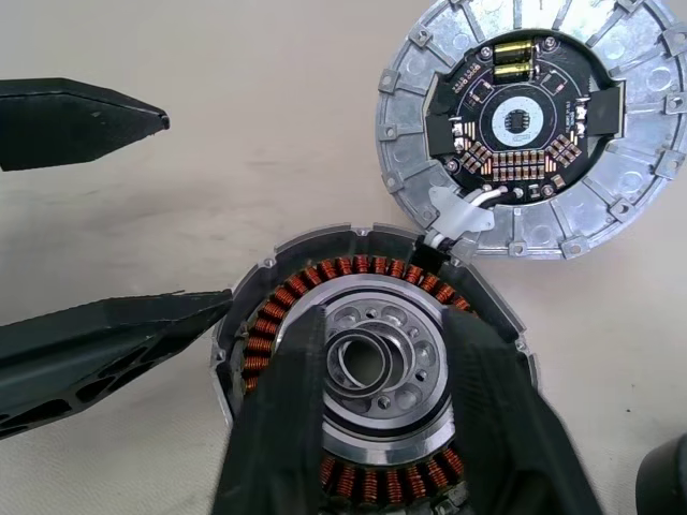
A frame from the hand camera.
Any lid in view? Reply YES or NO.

YES

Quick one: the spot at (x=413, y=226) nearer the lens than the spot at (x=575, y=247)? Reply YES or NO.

NO

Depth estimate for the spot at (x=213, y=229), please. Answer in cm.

17.3 centimeters

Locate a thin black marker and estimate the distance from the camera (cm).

I can't spot any thin black marker.

